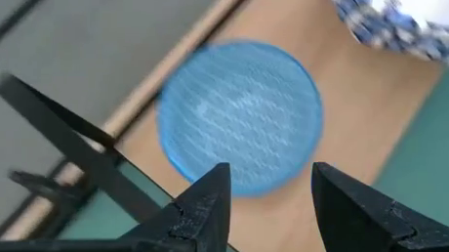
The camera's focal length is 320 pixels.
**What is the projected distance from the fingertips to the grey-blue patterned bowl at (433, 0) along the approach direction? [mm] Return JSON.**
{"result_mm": 212}

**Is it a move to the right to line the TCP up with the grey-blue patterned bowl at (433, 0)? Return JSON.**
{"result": true}

